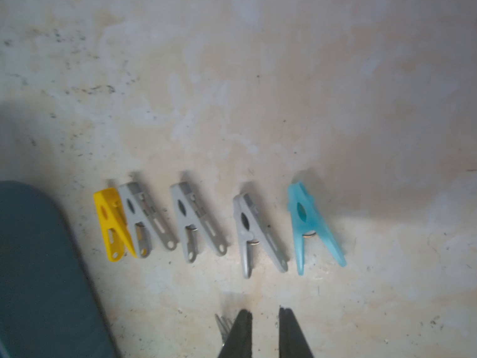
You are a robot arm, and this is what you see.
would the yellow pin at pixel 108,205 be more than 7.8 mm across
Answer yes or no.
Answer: Yes.
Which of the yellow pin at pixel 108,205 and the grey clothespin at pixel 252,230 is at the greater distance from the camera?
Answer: The yellow pin.
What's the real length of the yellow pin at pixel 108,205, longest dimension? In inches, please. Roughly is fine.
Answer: 2 in.
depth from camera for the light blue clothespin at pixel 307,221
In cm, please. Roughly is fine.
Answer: 12 cm.
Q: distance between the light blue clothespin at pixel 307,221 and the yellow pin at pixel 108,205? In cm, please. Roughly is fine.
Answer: 14 cm.
